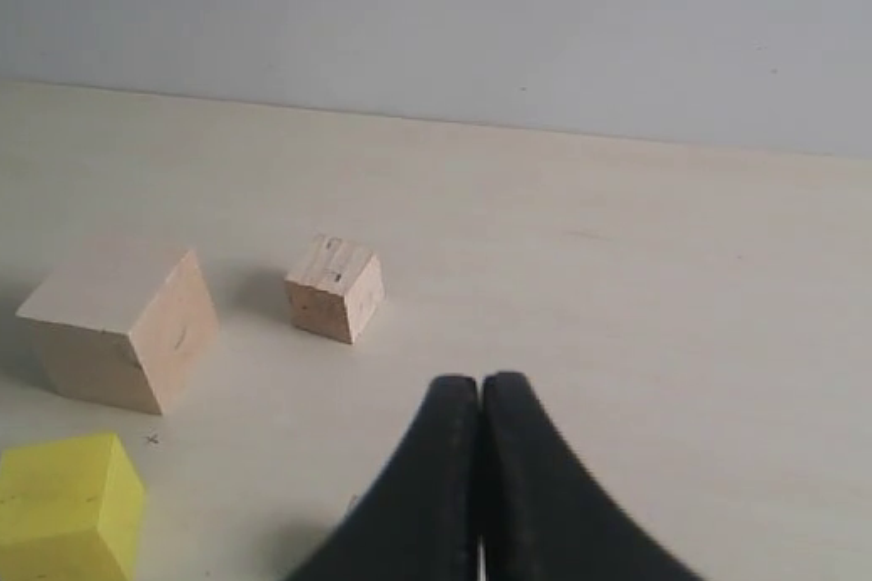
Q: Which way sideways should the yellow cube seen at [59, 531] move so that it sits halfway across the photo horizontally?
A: Right
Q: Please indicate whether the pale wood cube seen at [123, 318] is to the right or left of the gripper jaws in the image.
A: Left
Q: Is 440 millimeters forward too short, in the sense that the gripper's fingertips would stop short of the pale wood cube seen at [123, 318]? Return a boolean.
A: False
